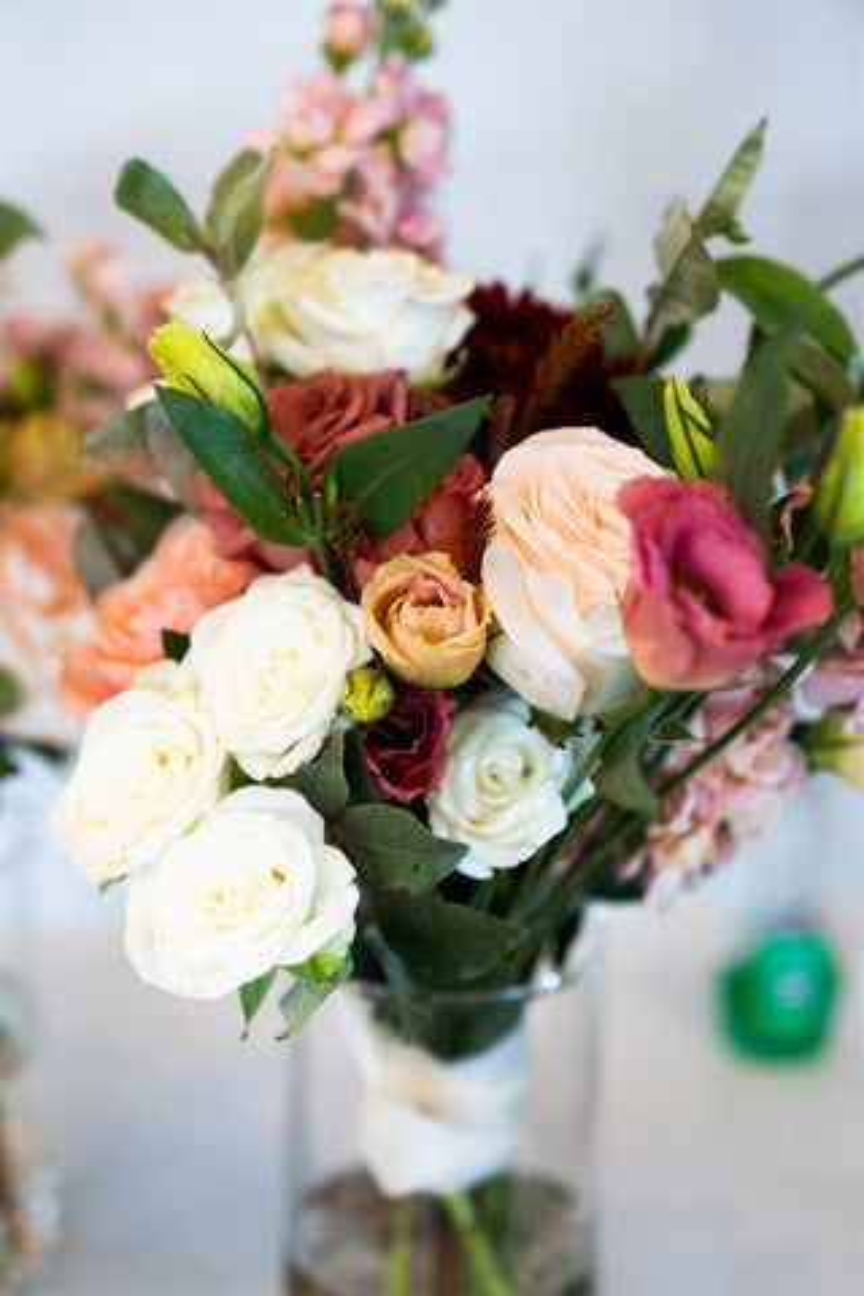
Input: Could you tell me the width of the pink lisianthus bloom seen at (706,587)? In cm, please. Just the number.
Output: 5.9
Input: How far do you reckon the green leaf seen at (757,422) is from the cream rose seen at (562,571)? In cm, please. Just the number.
Output: 7.0
Input: distance camera the cream rose seen at (562,571)
In cm, please. Just the number.
Output: 59.8
Input: what depth is the pink lisianthus bloom seen at (706,587) at
In cm, please. Just the number.
Output: 56.1
